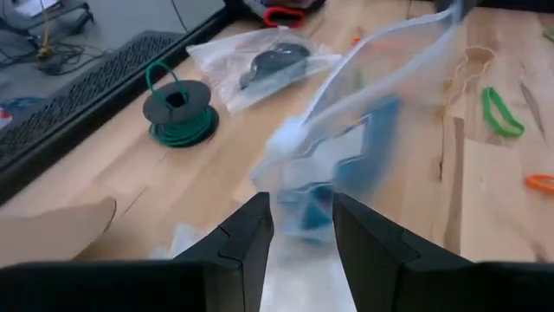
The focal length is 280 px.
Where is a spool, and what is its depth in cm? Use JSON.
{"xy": [183, 118], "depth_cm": 26.2}
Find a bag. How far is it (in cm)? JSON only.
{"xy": [253, 61], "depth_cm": 34.5}
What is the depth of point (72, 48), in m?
2.02
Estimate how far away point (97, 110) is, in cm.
30.4
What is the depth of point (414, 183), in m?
0.24
